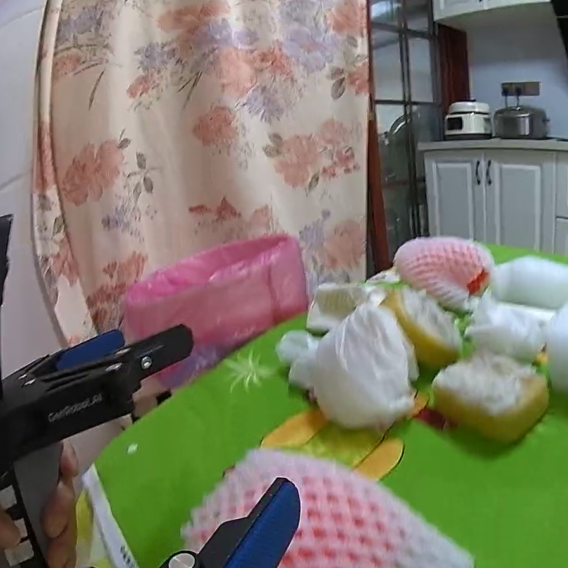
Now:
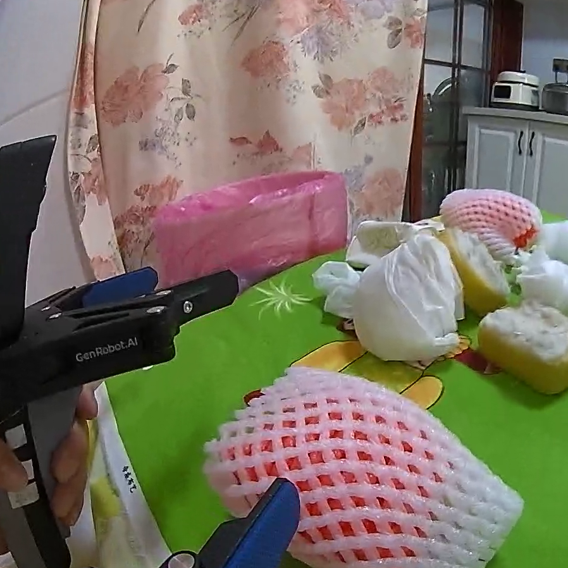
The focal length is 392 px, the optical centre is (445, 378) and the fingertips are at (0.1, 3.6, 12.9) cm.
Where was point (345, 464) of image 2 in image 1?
[303, 542]
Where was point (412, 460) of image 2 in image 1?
[363, 532]
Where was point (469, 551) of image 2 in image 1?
out of view
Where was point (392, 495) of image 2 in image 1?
[348, 566]
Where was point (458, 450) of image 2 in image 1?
[408, 517]
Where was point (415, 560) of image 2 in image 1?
out of view
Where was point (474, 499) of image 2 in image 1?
[424, 563]
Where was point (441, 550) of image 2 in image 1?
out of view
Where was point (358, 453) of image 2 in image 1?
[314, 530]
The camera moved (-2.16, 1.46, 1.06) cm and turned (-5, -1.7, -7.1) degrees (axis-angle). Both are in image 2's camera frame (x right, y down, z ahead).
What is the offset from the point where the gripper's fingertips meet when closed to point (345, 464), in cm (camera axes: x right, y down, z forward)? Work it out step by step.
Match in image 1: (303, 542)
Lens distortion: too large to triangulate
Depth ≈ 12.4 cm
Right of the camera ≈ -3.3 cm
Down from the camera ≈ 2.8 cm
Offset = (right, down, depth) - fingertips = (-3.3, 2.8, 12.4) - (0.1, 3.6, 12.9) = (-3.4, -0.8, -0.5) cm
Between the fingers? maybe
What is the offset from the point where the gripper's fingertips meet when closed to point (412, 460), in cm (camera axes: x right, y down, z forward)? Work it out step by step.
Match in image 1: (363, 532)
Lens distortion: too large to triangulate
Depth ≈ 13.2 cm
Right of the camera = (x - centre x) * depth / focal length = (412 - 445) * 13.2 / 392 = -1.1 cm
Down from the camera = (y - centre y) * depth / focal length = (460 - 378) * 13.2 / 392 = 2.8 cm
Offset = (right, down, depth) - fingertips = (-1.1, 2.8, 13.2) - (0.1, 3.6, 12.9) = (-1.2, -0.8, 0.3) cm
Between the fingers? yes
